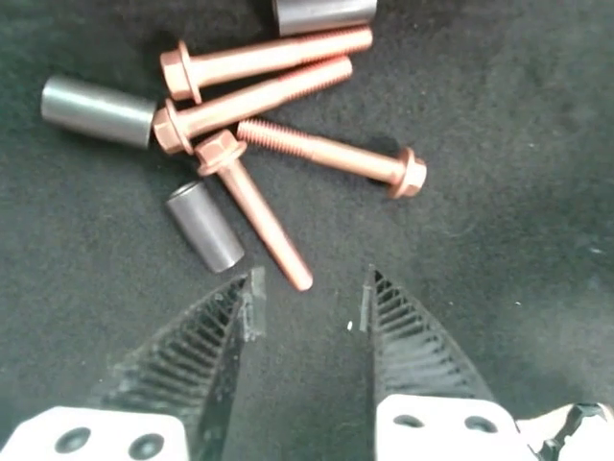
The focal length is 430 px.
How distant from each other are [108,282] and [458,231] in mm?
152

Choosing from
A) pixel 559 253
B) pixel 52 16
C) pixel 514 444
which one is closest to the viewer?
pixel 514 444

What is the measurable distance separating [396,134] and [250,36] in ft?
0.226

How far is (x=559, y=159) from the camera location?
186mm

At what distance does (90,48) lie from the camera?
0.161 meters

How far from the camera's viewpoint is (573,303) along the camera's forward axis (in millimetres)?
204

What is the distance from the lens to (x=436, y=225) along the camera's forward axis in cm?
19.0

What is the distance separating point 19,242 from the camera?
176 mm

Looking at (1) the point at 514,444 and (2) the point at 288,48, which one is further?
(2) the point at 288,48

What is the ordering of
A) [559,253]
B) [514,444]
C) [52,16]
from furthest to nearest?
[559,253], [52,16], [514,444]

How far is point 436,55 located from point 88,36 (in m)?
0.133

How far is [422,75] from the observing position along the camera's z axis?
17.4 cm

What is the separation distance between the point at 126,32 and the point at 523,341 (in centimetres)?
21.7

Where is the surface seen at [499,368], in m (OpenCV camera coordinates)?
(0.092, 0.067, 0.210)

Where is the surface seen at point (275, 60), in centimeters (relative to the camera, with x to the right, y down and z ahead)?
(-1.2, -6.2, 15.9)

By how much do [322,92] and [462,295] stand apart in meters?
0.110

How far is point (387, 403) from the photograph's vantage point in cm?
7.9

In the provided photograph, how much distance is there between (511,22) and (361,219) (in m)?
0.098

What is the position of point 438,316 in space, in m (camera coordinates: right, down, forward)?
(0.061, 0.040, 0.201)

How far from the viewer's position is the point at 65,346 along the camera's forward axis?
0.621 feet

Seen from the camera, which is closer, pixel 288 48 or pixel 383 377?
pixel 383 377

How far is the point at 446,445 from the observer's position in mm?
72

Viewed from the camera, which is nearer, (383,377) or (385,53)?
(383,377)
